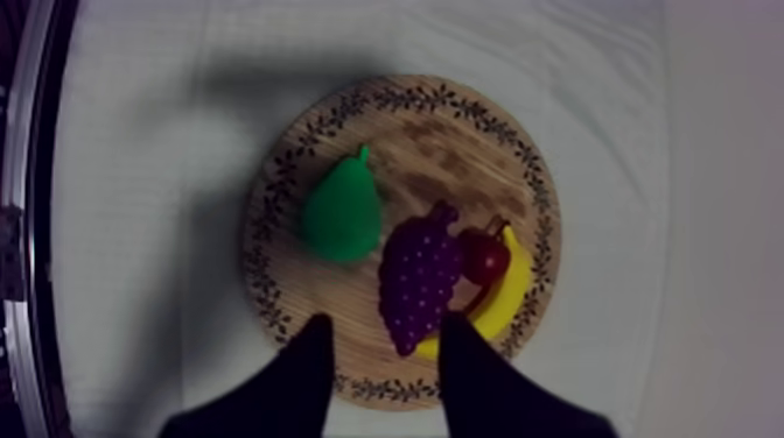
Give me the width of the pear at (343, 216), please.
=> 2.3in
Which of these is closer to the viewer: the board at (445, 140) or the pear at (343, 216)?
=> the pear
